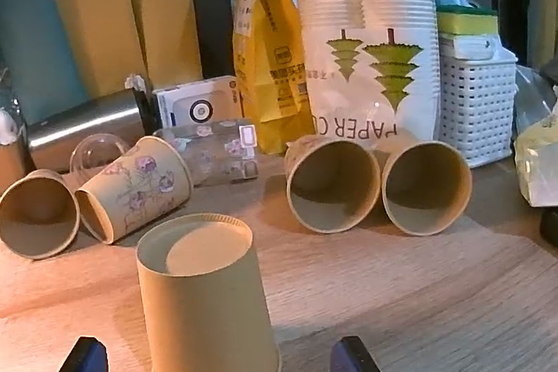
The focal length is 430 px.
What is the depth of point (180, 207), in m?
0.396
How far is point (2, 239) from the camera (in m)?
0.327
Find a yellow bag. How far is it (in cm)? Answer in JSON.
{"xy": [267, 53], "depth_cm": 45.2}
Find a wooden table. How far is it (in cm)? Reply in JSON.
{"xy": [469, 332], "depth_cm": 20.8}
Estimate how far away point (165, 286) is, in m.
0.169
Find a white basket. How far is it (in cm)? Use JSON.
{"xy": [479, 102], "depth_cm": 34.8}
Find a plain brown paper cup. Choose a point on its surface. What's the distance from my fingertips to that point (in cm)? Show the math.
Where the fingertips would meet: pixel (221, 349), depth ≈ 12.9 cm
Plain brown paper cup: pixel (208, 321), depth ≈ 17.3 cm
Forward = object depth - fingertip depth = 17.3 - 12.9 = 4.4 cm
Right of the fingertips ≈ -0.5 cm
Down from the fingertips ≈ 0.0 cm
Straight-line distance = √(forward² + right² + down²) = √(4.4² + (-0.5)² + 0.0²) = 4.4 cm
